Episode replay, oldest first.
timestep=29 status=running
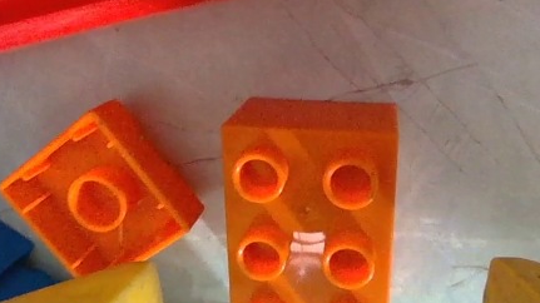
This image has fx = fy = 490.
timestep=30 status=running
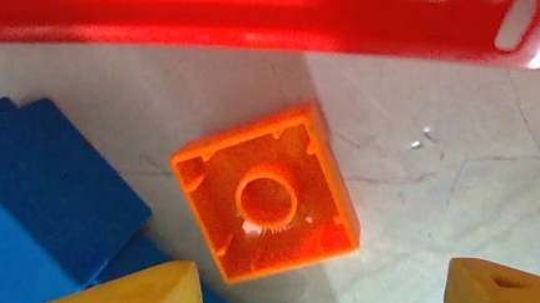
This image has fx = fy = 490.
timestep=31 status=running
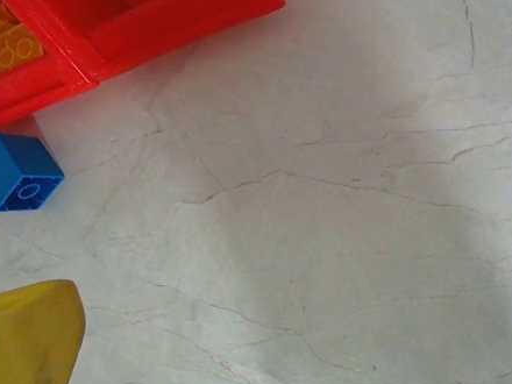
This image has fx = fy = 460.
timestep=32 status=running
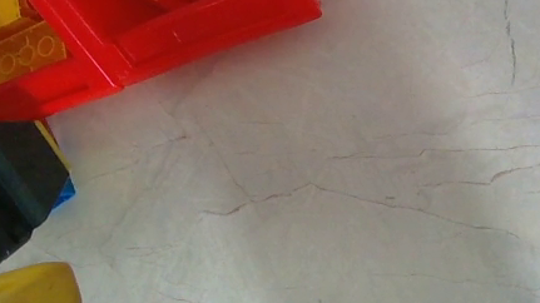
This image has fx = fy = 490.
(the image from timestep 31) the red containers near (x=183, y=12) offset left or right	6.2 centimeters to the left
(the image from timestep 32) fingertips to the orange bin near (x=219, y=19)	4.8 centimeters to the left, 0.2 centimeters up, 16.7 centimeters forward
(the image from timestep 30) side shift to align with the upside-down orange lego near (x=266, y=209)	1.2 centimeters to the left
